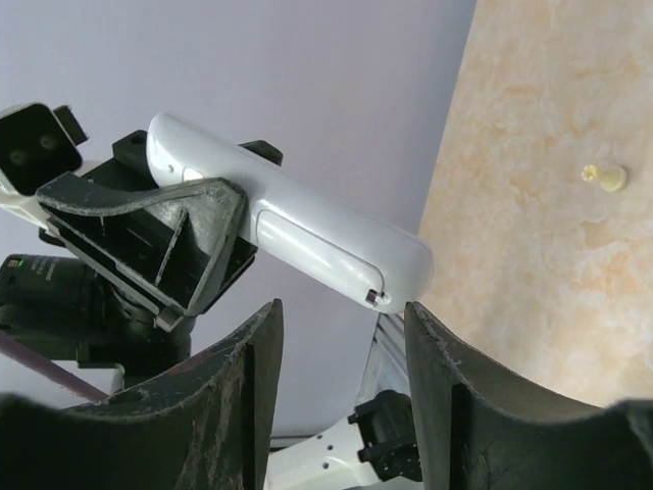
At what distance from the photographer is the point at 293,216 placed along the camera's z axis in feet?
0.600

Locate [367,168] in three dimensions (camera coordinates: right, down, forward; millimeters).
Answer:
(68, -124, 719)

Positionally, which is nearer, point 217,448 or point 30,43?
point 217,448

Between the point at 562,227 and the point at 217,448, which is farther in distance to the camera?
the point at 562,227

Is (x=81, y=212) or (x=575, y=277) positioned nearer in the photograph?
(x=81, y=212)

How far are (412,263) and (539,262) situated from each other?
1.163 ft

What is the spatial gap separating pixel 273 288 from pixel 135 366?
418 mm

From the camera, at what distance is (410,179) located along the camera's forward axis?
0.743 metres

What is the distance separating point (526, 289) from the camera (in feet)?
1.576

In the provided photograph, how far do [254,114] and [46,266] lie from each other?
41.4 cm

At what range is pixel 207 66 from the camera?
0.612 m

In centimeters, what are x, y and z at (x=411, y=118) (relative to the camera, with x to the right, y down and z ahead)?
(13.9, -20.5, 71.1)

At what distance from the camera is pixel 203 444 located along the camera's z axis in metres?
0.066

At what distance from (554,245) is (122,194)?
412 millimetres

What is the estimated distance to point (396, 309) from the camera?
183mm

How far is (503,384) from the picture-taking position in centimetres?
7.9

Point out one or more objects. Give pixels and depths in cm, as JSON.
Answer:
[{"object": "remote", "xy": [315, 236], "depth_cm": 18.1}]

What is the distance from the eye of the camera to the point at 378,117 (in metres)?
0.697
